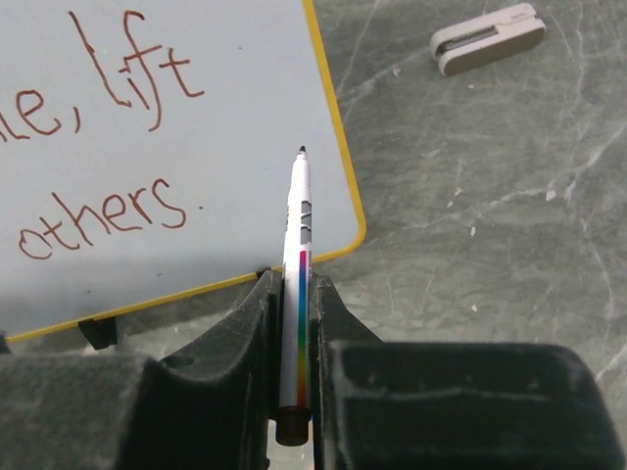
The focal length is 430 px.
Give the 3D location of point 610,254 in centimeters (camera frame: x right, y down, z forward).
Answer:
(24.4, 1.6, 34.4)

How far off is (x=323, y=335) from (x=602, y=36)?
48.3 centimetres

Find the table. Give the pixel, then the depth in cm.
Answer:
(531, 244), 35.7 cm

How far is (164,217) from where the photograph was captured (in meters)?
0.325

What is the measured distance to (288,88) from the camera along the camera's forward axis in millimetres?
280

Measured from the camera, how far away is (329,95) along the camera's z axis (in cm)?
28.4

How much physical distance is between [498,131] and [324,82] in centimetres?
20.4

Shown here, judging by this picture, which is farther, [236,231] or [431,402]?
[236,231]

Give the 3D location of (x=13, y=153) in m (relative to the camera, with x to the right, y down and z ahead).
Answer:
(-0.206, -0.056, 0.290)

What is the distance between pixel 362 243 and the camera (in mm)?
383

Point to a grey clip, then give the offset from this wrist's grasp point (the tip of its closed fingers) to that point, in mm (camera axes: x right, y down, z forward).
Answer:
[487,38], offset (171, -206, 253)

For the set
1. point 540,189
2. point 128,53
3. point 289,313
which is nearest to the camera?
point 289,313

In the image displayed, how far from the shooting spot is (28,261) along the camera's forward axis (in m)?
0.333

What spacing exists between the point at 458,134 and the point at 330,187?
16.2 cm

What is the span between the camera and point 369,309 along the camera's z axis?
0.361 metres

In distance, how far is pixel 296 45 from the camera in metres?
0.267

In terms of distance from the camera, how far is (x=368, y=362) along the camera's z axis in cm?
3.6

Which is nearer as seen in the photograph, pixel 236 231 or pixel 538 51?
pixel 236 231

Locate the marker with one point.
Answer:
(298,255)

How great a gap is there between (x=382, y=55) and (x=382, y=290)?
254mm
